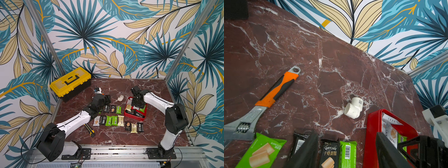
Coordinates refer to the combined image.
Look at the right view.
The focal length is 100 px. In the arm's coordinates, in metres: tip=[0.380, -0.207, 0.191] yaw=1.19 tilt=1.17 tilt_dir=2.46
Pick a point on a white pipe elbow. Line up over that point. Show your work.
White pipe elbow: at (353, 108)
Going straight down, the gripper lands at: (299, 146)
Gap right in the image ~ 0.115 m
Gap up in the image ~ 0.088 m
Image right, in the arm's axes = (cos(yaw), sin(yaw)) = (cos(1.19), sin(1.19)) = (0.372, 0.928)
Image up, in the arm's axes = (-sin(yaw), cos(yaw)) = (-0.928, 0.372)
Move = gap right * image right + gap up * image up = 0.115 * (0.372, 0.928) + 0.088 * (-0.928, 0.372) = (-0.039, 0.139) m
New position = tip + move = (0.380, -0.207) + (-0.039, 0.139) = (0.341, -0.068) m
Distance to move = sqrt((-0.039)**2 + 0.139**2) = 0.144 m
Lined up already (within 0.02 m)? 0.144 >= 0.02, so no
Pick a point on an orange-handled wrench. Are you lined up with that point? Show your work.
Orange-handled wrench: at (249, 114)
Going straight down, the gripper lands at: (299, 146)
Gap right in the image ~ -0.101 m
Gap up in the image ~ 0.043 m
Image right, in the arm's axes = (cos(yaw), sin(yaw)) = (cos(1.19), sin(1.19)) = (0.372, 0.928)
Image up, in the arm's axes = (-sin(yaw), cos(yaw)) = (-0.928, 0.372)
Move = gap right * image right + gap up * image up = -0.101 * (0.372, 0.928) + 0.043 * (-0.928, 0.372) = (-0.077, -0.078) m
New position = tip + move = (0.380, -0.207) + (-0.077, -0.078) = (0.303, -0.285) m
Distance to move = sqrt((-0.077)**2 + (-0.078)**2) = 0.110 m
Lined up (within 0.02 m)? 0.110 >= 0.02, so no
